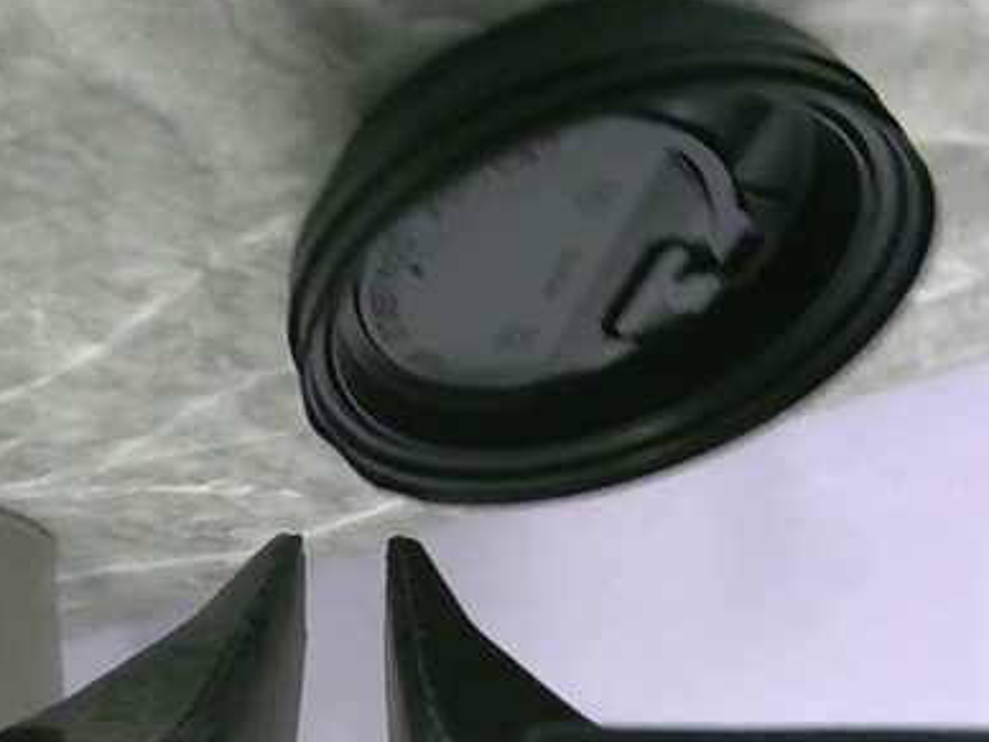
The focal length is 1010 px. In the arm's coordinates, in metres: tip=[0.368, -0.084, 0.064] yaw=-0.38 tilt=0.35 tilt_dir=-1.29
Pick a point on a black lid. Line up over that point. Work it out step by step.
Black lid: at (638, 212)
Spot straight below the gripper: (314, 429)
Error right in the image ≈ 0.051 m
Error up in the image ≈ 0.024 m
Image right, in the arm's axes = (cos(yaw), sin(yaw)) = (cos(-0.38), sin(-0.38)) = (0.929, -0.371)
Image up, in the arm's axes = (-sin(yaw), cos(yaw)) = (0.371, 0.929)
Move = error right × image right + error up × image up = 0.051 × (0.929, -0.371) + 0.024 × (0.371, 0.929) = (0.056, 0.003) m
Goal = tip + move = (0.368, -0.084) + (0.056, 0.003) = (0.424, -0.081) m
Distance to move = √(0.056² + 0.003²) = 0.056 m
Already lined up (within 0.02 m)? 0.056 ≥ 0.02, so no
